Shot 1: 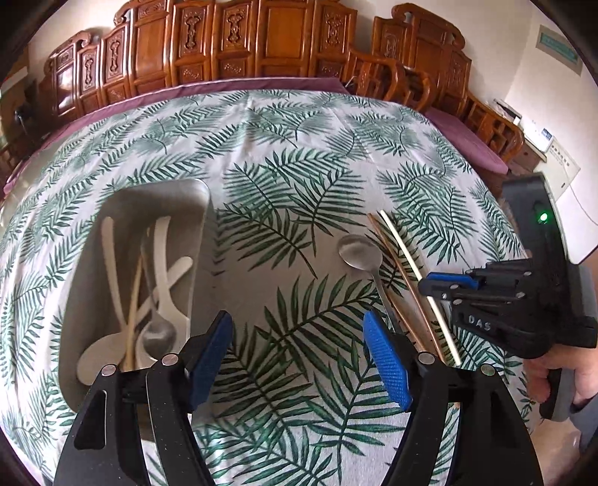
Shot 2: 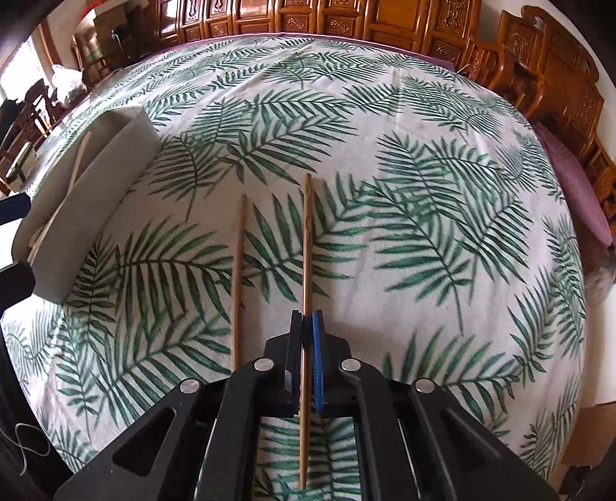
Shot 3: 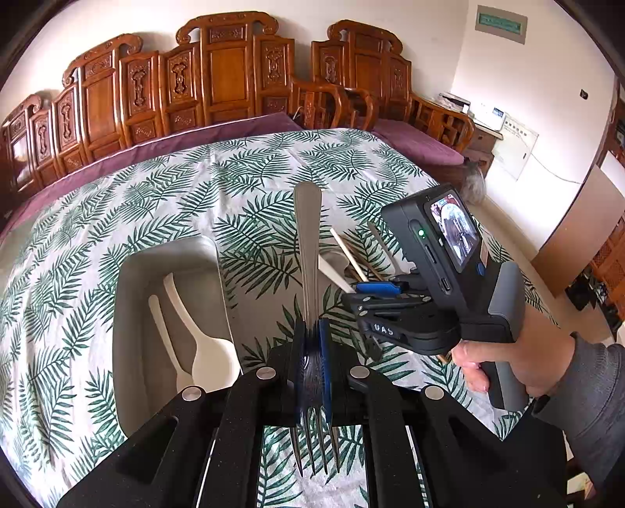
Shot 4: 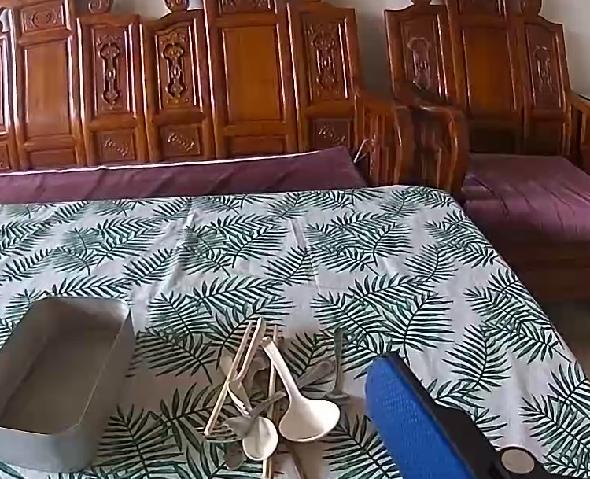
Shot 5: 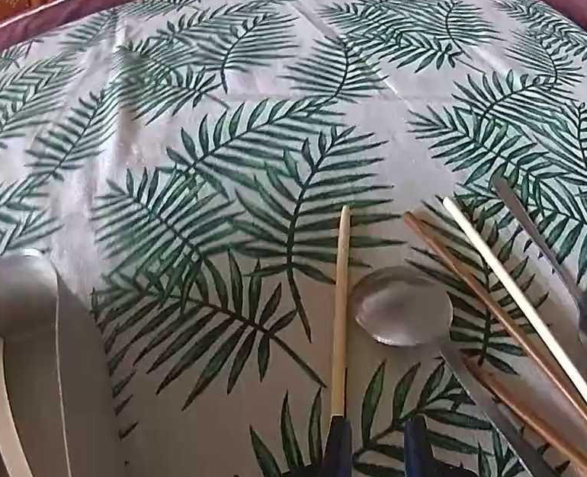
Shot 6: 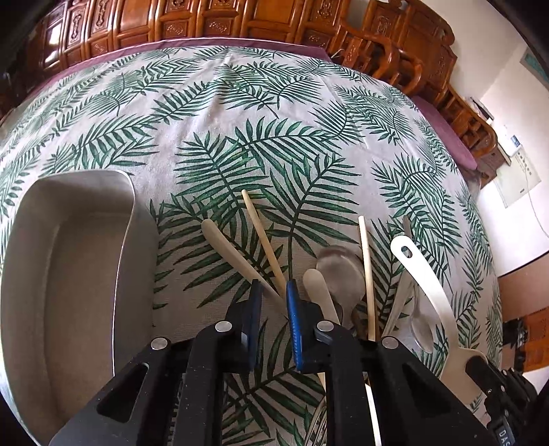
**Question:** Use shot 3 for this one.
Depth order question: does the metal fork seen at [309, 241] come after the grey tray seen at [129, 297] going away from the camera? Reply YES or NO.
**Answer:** NO.

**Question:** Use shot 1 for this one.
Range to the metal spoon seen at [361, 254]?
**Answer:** 22.5 cm.

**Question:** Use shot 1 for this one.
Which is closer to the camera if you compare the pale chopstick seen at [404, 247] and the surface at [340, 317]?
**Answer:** It's the surface at [340, 317].

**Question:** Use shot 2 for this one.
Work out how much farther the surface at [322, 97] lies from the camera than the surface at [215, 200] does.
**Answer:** By about 5.9 cm.

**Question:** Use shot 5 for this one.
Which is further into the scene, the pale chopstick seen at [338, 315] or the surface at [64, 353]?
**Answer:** That's the pale chopstick seen at [338, 315].

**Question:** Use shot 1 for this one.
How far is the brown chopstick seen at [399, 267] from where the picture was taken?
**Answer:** The brown chopstick seen at [399, 267] sits about 22.1 cm away.

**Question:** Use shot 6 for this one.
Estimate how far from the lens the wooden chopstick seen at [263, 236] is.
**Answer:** Around 15.5 cm.

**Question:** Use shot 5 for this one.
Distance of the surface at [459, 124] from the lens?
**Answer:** About 30.2 cm from the camera.

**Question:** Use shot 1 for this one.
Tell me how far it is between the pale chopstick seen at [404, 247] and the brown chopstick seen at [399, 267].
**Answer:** The distance is about 2.6 cm.

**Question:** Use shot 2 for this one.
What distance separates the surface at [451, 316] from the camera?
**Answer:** I'd estimate 12.9 cm.

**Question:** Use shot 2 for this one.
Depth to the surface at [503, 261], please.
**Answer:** The surface at [503, 261] sits about 14.3 cm away.

